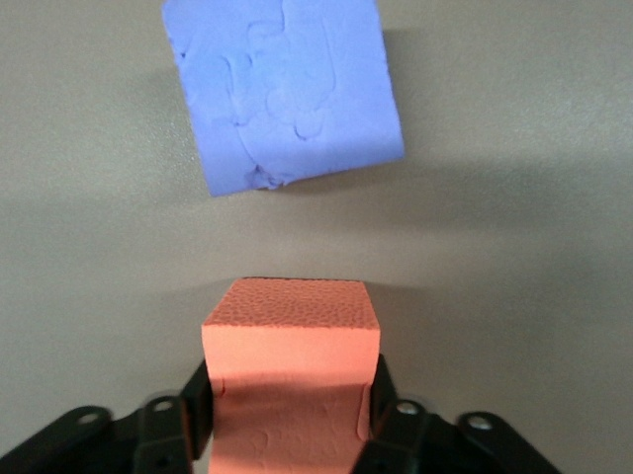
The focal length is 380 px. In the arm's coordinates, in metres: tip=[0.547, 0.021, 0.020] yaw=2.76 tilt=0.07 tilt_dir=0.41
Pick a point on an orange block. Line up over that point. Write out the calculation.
Orange block: at (292, 360)
Going straight down, the gripper lands at: (295, 385)
Gap right in the image ≈ 0.003 m
Gap up in the image ≈ 0.026 m
Image right, in the arm's axes = (cos(yaw), sin(yaw)) = (cos(2.76), sin(2.76)) = (-0.928, 0.372)
Image up, in the arm's axes = (-sin(yaw), cos(yaw)) = (-0.372, -0.928)
Move = gap right · image right + gap up · image up = 0.003 · (-0.928, 0.372) + 0.026 · (-0.372, -0.928) = (-0.012, -0.023) m
Goal = tip + move = (0.547, 0.021) + (-0.012, -0.023) = (0.535, -0.002) m
Distance to move = √((-0.012)² + (-0.023)²) = 0.026 m
Lined up before the move (within 0.02 m)? 0.026 ≥ 0.02, so no
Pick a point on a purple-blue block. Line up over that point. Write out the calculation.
Purple-blue block: at (288, 89)
Going straight down, the gripper lands at: (295, 385)
Gap right in the image ≈ 0.004 m
Gap up in the image ≈ 0.113 m
Image right, in the arm's axes = (cos(yaw), sin(yaw)) = (cos(2.76), sin(2.76)) = (-0.928, 0.372)
Image up, in the arm's axes = (-sin(yaw), cos(yaw)) = (-0.372, -0.928)
Move = gap right · image right + gap up · image up = 0.004 · (-0.928, 0.372) + 0.113 · (-0.372, -0.928) = (-0.046, -0.103) m
Goal = tip + move = (0.547, 0.021) + (-0.046, -0.103) = (0.501, -0.082) m
Distance to move = √((-0.046)² + (-0.103)²) = 0.113 m
Lined up before the move (within 0.02 m)? 0.113 ≥ 0.02, so no
